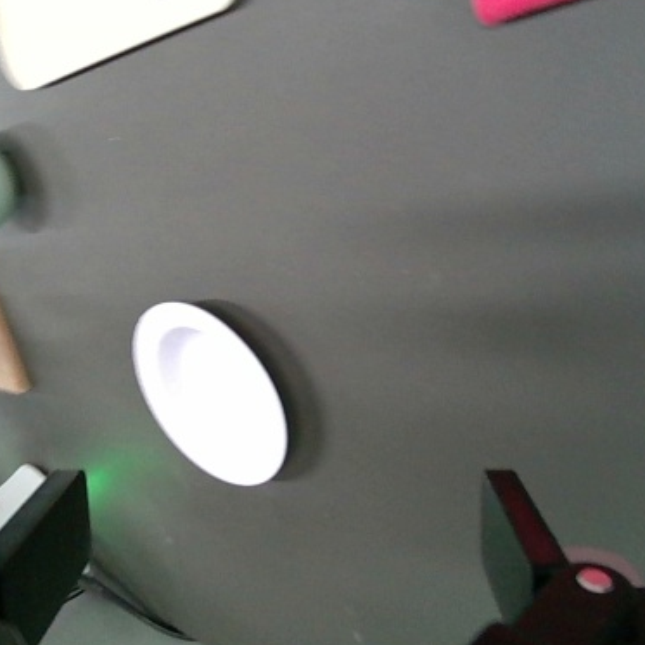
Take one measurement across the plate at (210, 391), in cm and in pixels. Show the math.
Actual size ≈ 22.1 cm
Edges: (150, 307), (270, 479)
Size in the image = sqrt((270 - 150)^2 + (479 - 307)^2) = 210 px
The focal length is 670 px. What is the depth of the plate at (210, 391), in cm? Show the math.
Distance = focal length * actual size / size in the image = 670 * 22.1 / 210 = 70.5 cm
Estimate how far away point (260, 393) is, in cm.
67.4
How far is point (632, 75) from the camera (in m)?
0.391
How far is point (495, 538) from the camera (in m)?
0.137
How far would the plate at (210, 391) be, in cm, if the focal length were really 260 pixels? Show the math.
Distance = focal length * actual size / size in the image = 260 * 22.1 / 210 = 27.4 cm
